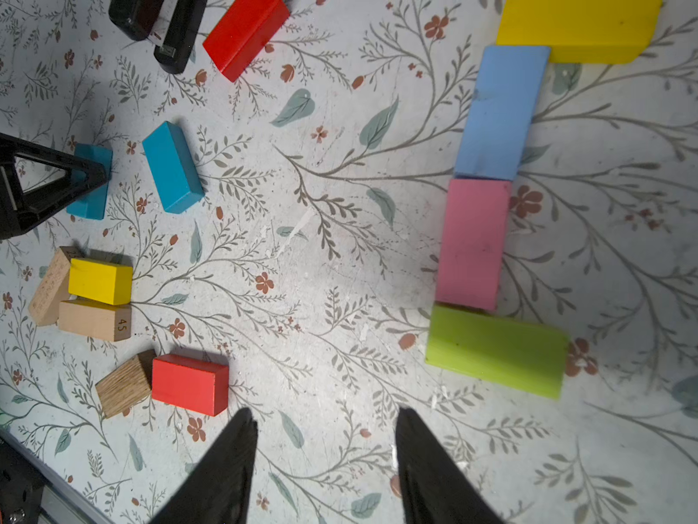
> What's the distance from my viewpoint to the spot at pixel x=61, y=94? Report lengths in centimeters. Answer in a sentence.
The camera sees the spot at pixel x=61, y=94 at a depth of 26.9 cm.
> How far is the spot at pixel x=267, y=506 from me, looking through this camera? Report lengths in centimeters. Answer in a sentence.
The camera sees the spot at pixel x=267, y=506 at a depth of 20.4 cm.
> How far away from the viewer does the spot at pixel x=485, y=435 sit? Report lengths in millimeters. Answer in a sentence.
From the lens, the spot at pixel x=485, y=435 is about 167 mm away.
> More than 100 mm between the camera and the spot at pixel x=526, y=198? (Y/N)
Y.
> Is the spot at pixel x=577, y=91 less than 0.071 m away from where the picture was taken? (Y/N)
N.
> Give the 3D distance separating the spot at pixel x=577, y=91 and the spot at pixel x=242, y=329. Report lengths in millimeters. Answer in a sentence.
The 3D distance between the spot at pixel x=577, y=91 and the spot at pixel x=242, y=329 comes to 236 mm.
